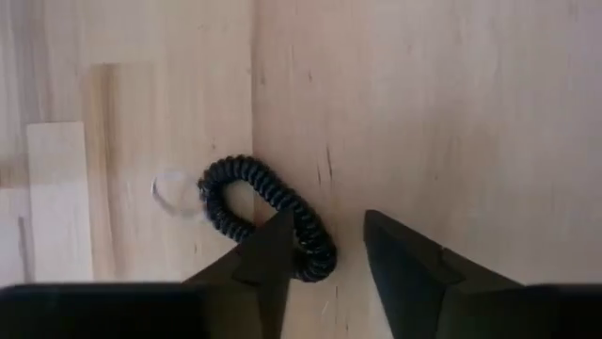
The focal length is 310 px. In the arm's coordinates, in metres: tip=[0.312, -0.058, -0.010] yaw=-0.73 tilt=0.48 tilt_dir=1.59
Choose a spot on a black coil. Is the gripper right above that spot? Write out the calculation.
Black coil: at (314, 255)
Where the gripper would land: (331, 225)
Error right in the picture ≈ -0.005 m
Error up in the picture ≈ -0.010 m
Picture right, in the arm's axes = (cos(yaw), sin(yaw)) = (cos(-0.73), sin(-0.73)) = (0.745, -0.667)
Picture up, in the arm's axes = (-sin(yaw), cos(yaw)) = (0.667, 0.745)
Move = error right × picture right + error up × picture up = -0.005 × (0.745, -0.667) + (-0.010) × (0.667, 0.745) = (-0.010, -0.004) m
Target = tip + move = (0.312, -0.058) + (-0.010, -0.004) = (0.302, -0.062) m
Distance to move = √((-0.010)² + (-0.004)²) = 0.011 m
Lined up (within 0.02 m)? 0.011 < 0.02, so yes
